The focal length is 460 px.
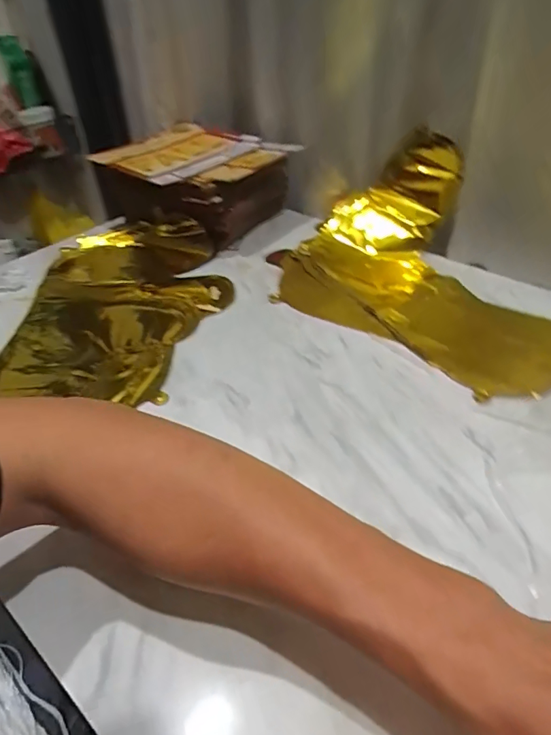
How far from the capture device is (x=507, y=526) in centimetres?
33.0

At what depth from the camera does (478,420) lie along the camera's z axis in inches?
16.02

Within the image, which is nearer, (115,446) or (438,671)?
(438,671)

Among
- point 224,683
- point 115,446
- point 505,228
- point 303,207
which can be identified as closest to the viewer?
point 115,446

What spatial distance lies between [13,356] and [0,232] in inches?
28.14

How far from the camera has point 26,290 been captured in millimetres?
593

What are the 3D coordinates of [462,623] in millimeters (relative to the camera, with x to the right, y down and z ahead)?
(81, 110, 199)

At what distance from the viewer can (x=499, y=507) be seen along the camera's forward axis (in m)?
0.340

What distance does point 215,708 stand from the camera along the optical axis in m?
0.255

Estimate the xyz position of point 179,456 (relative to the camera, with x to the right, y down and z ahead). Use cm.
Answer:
(-5.0, 4.6, 23.7)

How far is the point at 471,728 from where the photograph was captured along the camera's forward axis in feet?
0.599

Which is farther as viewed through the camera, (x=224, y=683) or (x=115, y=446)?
(x=224, y=683)

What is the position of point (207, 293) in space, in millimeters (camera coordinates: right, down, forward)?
(-83, -90, 564)

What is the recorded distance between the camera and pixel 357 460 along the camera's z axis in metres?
0.377

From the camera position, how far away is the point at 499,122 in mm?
485

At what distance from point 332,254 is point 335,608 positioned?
1.724 ft

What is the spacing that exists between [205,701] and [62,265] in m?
0.545

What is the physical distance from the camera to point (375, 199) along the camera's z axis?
65.3 centimetres

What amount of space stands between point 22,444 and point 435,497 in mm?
280

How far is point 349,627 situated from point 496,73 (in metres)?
0.521

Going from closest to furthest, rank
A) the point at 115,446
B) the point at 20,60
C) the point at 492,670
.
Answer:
the point at 492,670
the point at 115,446
the point at 20,60

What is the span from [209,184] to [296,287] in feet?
0.561

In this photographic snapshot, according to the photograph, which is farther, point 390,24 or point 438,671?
point 390,24
